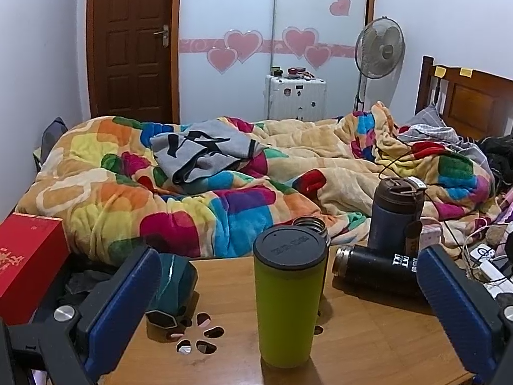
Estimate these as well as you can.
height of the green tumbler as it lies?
18.2 centimeters
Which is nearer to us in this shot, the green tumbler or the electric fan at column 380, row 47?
the green tumbler
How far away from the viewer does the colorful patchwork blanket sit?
71.6 centimeters
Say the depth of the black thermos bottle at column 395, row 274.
41.4 centimeters
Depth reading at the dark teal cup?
36.2 centimeters
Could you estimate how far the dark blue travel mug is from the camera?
43.9 centimeters
